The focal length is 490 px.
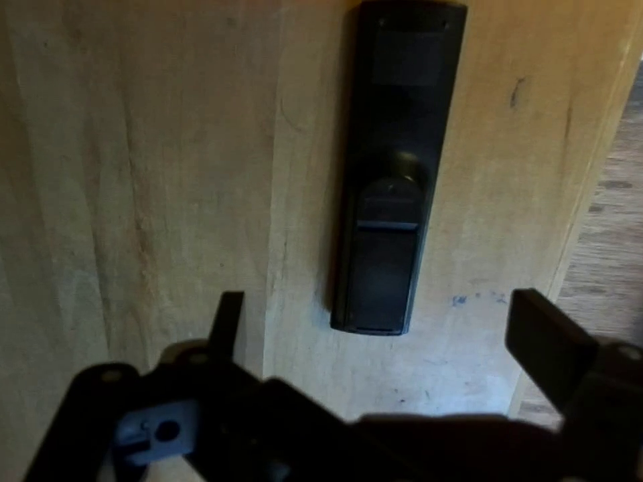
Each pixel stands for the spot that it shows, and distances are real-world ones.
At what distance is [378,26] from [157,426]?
20.2 centimetres

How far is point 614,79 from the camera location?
0.854 feet

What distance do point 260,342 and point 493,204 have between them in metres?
0.175

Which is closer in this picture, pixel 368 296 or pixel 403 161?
pixel 403 161

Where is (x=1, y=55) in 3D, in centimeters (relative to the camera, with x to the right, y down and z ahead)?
(-17.9, -10.4, 26.3)

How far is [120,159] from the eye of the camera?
28.6 centimetres

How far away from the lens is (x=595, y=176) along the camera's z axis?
0.286 meters

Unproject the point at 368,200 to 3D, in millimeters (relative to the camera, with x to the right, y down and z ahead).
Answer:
(25, -22, 270)

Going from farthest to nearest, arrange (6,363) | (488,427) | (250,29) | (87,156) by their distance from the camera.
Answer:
(6,363), (87,156), (250,29), (488,427)

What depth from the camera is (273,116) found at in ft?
0.895

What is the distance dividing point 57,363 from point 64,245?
0.104 metres

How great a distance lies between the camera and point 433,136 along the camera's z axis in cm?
25.9

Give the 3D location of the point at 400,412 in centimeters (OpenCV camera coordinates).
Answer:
(5.7, 12.5, 36.3)

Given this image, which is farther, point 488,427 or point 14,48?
point 14,48

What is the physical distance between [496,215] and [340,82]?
0.390 feet

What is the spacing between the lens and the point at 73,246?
0.313 m

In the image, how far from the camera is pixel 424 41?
238 mm

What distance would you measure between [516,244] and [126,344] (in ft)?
0.887

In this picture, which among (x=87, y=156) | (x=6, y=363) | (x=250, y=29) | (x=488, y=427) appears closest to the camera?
(x=488, y=427)

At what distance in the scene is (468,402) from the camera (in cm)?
35.6

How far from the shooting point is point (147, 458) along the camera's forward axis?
111 millimetres

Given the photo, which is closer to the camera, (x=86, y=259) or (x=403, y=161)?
(x=403, y=161)

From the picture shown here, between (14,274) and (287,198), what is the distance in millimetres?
198
